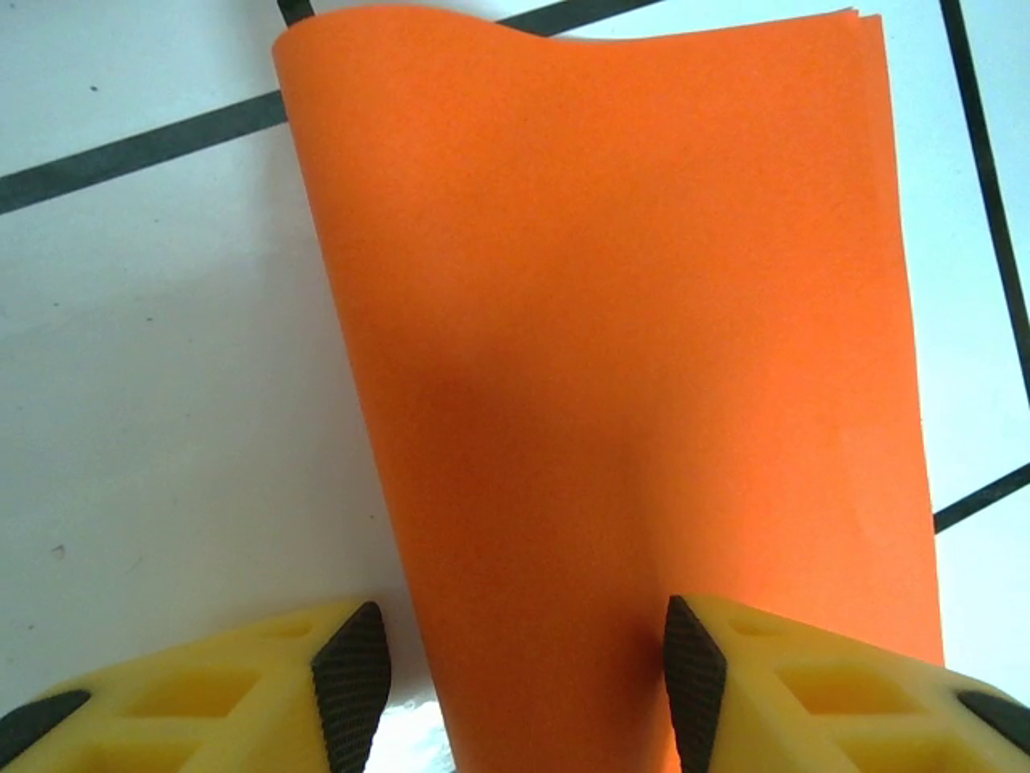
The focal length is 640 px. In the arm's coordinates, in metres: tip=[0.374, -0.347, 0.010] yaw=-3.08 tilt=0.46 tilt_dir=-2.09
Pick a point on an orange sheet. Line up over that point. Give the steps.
Orange sheet: at (617, 261)
Spot straight below the gripper: (521, 622)
Gap right in the image: about 0.013 m
Gap up in the image: about 0.052 m
Image right, in the arm's axes = (cos(yaw), sin(yaw)) = (cos(-3.08), sin(-3.08)) = (-0.998, -0.062)
Image up, in the arm's axes = (-sin(yaw), cos(yaw)) = (0.062, -0.998)
Move = gap right * image right + gap up * image up = 0.013 * (-0.998, -0.062) + 0.052 * (0.062, -0.998) = (-0.010, -0.053) m
Target = tip + move = (0.374, -0.347) + (-0.010, -0.053) = (0.364, -0.400) m
Length of the move = sqrt((-0.010)^2 + (-0.053)^2) = 0.054 m
Lined up before the move (within 0.02 m)? 0.054 >= 0.02, so no
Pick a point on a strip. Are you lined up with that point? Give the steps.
Strip: at (49, 181)
Spot straight below the gripper: (521, 622)
Gap right in the image: about -0.059 m
Gap up in the image: about 0.061 m
Image right, in the arm's axes = (cos(yaw), sin(yaw)) = (cos(-3.08), sin(-3.08)) = (-0.998, -0.062)
Image up, in the arm's axes = (-sin(yaw), cos(yaw)) = (0.062, -0.998)
Move = gap right * image right + gap up * image up = -0.059 * (-0.998, -0.062) + 0.061 * (0.062, -0.998) = (0.063, -0.057) m
Target = tip + move = (0.374, -0.347) + (0.063, -0.057) = (0.437, -0.404) m
Length of the move = sqrt(0.063^2 + (-0.057)^2) = 0.085 m
Lined up (within 0.02 m)? 0.085 >= 0.02, so no
